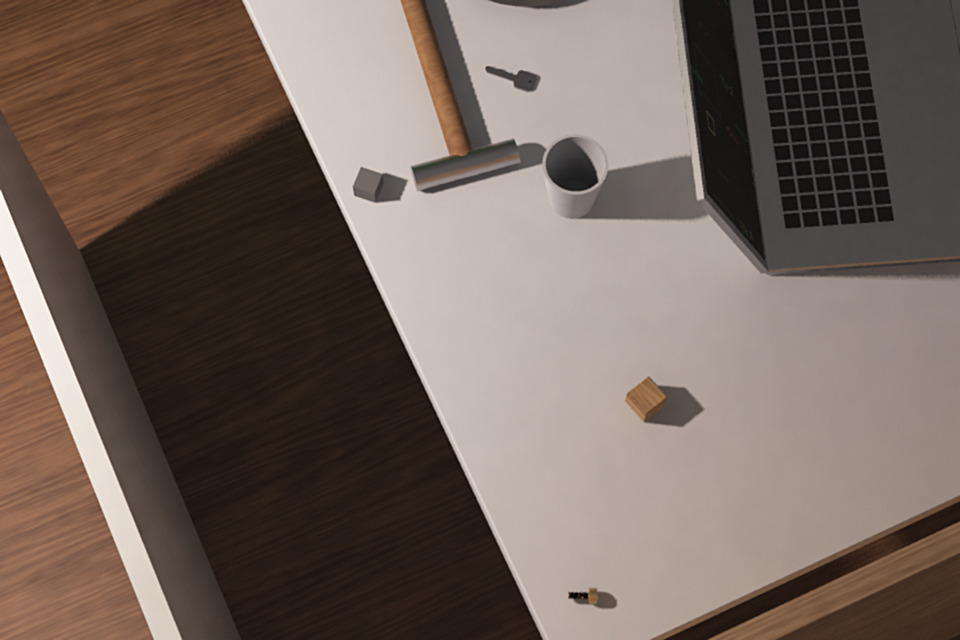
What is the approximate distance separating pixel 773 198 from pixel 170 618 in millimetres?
771

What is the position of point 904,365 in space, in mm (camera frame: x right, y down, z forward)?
(422, 45, 1820)

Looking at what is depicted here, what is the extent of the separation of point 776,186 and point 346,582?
2.730ft

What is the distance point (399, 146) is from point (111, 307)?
2.429 feet

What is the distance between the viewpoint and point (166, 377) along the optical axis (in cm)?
245.7

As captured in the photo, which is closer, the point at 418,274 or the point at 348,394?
the point at 418,274

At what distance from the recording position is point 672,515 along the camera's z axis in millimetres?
1769

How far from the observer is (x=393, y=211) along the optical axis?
1877 mm

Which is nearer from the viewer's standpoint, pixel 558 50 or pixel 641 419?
pixel 641 419

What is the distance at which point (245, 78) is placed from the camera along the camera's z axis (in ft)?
8.554

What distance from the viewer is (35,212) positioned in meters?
1.932

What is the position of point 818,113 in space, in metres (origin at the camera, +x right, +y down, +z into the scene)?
(0.351, -0.214, 1.899)

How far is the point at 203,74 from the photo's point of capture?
2.610 meters

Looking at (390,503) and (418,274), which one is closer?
(418,274)

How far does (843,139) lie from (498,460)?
1.616 feet

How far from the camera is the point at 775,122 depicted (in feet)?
6.220

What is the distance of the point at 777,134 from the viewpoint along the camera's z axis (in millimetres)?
1891
